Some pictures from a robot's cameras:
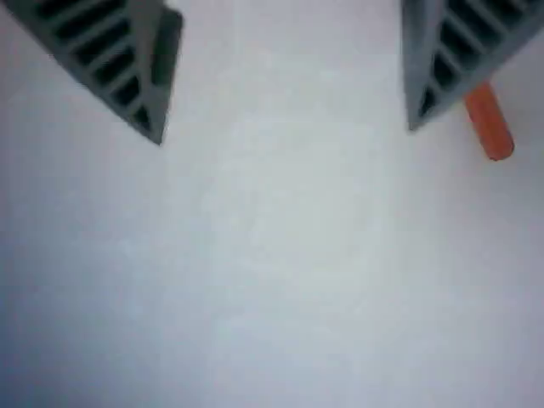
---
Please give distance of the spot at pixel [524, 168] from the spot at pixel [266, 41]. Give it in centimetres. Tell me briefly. ~20.3 centimeters
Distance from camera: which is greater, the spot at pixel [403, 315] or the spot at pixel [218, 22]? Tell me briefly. The spot at pixel [218, 22] is further away.
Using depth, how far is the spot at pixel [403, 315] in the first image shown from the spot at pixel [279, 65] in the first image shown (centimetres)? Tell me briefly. Straight line: 18.9 centimeters.
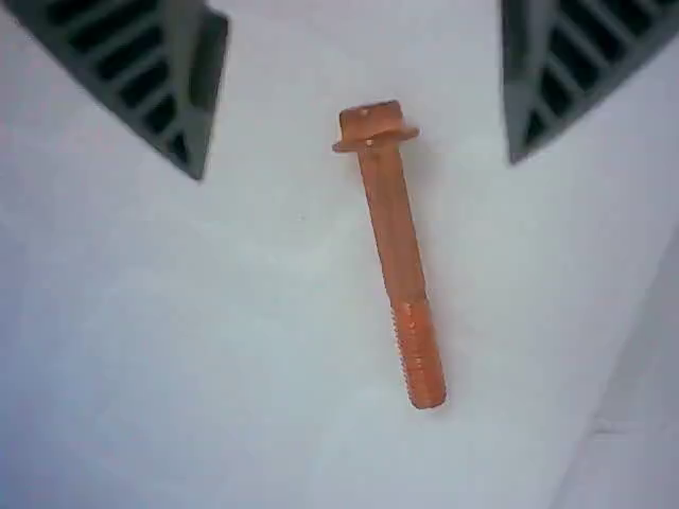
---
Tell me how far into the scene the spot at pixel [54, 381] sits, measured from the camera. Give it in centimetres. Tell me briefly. 22.9 centimeters, roughly.
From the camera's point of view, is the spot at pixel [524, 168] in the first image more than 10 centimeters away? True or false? true
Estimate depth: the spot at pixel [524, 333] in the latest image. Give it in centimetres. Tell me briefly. 25.0 centimeters or so.
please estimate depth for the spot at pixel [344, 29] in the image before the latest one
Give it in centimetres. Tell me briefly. 29.1 centimeters from the camera.
